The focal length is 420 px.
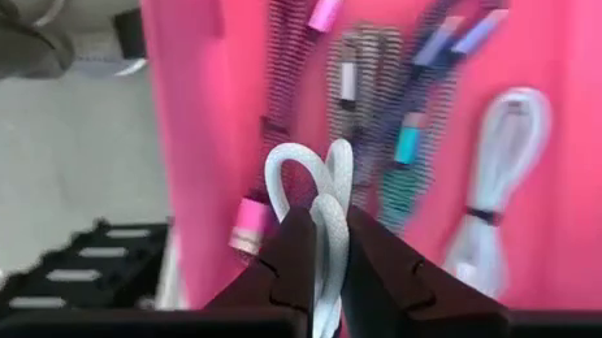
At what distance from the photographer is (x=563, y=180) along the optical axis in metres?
0.215

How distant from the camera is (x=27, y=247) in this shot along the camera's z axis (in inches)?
44.80

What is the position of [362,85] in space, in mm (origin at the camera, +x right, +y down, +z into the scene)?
(29, -41, 202)

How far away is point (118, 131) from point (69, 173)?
0.192m

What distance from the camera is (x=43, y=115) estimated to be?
1.030 meters

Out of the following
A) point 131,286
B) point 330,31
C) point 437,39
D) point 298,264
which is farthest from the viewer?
point 131,286

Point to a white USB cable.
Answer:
(320, 178)

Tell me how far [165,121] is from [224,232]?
0.086 meters

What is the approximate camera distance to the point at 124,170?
1.039m

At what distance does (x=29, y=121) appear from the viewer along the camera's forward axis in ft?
3.415

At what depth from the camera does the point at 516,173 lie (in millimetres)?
207

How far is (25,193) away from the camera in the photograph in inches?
43.39

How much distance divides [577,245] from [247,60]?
0.645 feet

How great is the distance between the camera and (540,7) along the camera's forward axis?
19.3 cm

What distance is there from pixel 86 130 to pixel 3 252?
1.541 feet

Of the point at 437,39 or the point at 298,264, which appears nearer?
the point at 298,264

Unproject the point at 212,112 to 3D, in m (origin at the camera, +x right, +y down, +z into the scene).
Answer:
(-0.046, -0.029, 0.214)

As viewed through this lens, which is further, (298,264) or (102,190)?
(102,190)
